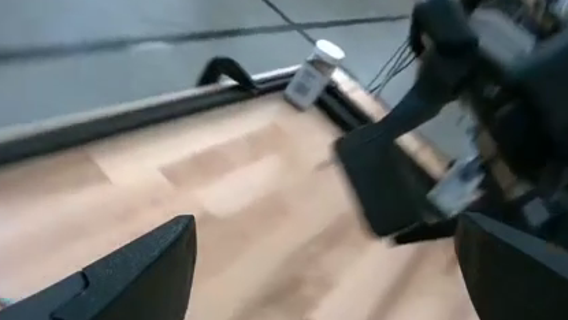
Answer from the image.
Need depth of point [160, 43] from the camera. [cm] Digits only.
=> 227
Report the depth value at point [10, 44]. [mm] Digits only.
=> 1754
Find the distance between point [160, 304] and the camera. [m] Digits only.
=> 0.08
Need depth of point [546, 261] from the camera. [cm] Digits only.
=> 8
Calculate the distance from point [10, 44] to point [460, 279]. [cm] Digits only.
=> 187
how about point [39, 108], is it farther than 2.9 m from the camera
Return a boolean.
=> False
